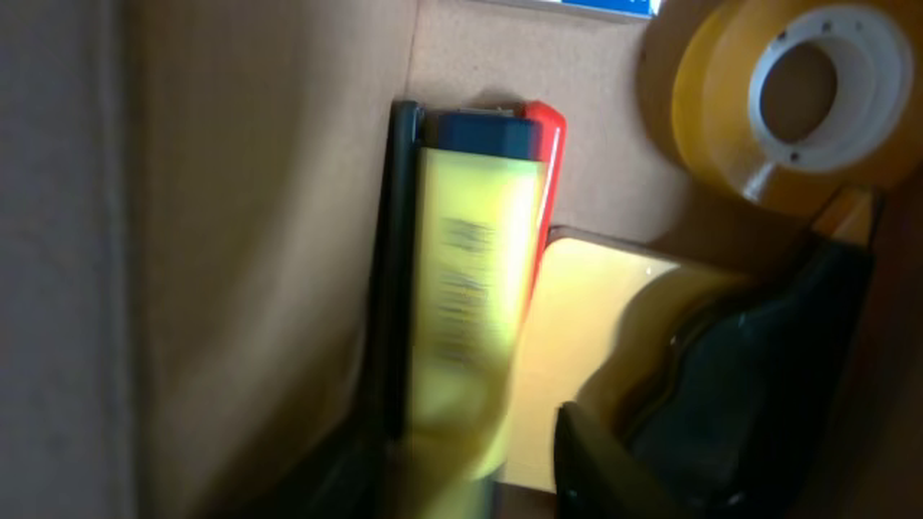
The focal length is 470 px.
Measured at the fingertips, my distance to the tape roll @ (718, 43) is 107 millimeters.
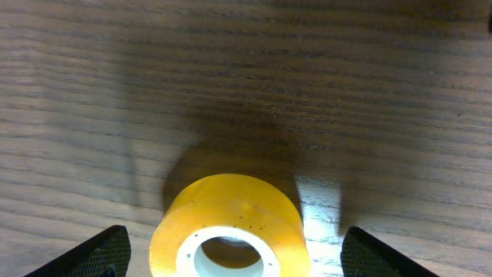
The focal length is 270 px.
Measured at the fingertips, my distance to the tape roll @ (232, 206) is 20 millimeters.
